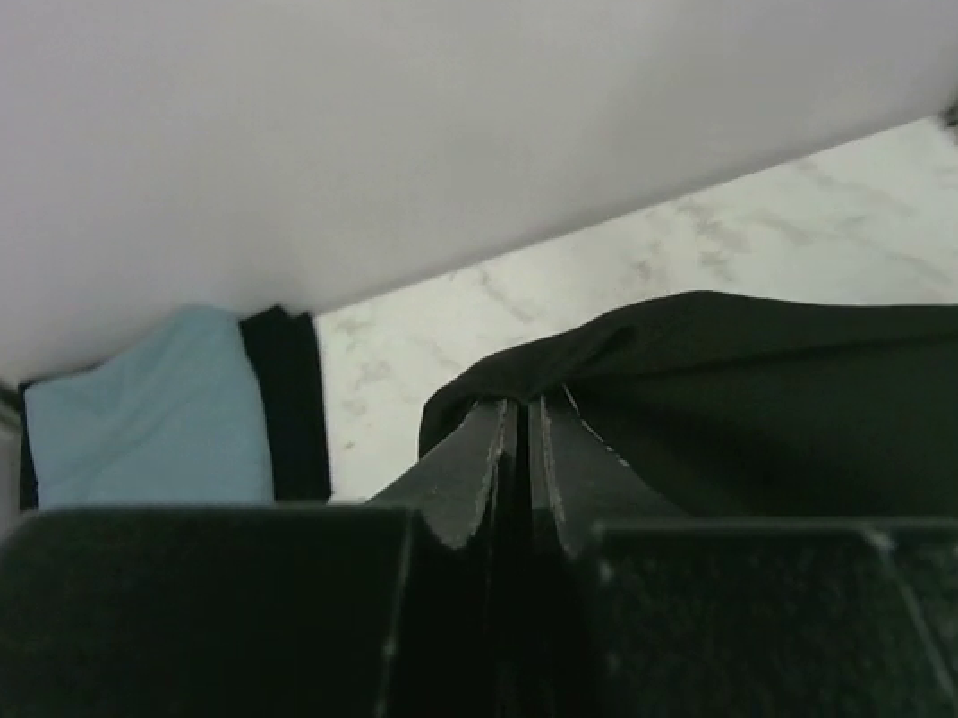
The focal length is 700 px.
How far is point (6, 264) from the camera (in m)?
0.62
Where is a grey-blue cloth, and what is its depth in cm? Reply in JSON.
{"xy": [158, 427], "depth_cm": 66.5}
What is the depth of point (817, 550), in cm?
3.3
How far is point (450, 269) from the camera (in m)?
0.83
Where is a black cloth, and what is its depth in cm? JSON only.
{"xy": [282, 346], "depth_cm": 75.4}
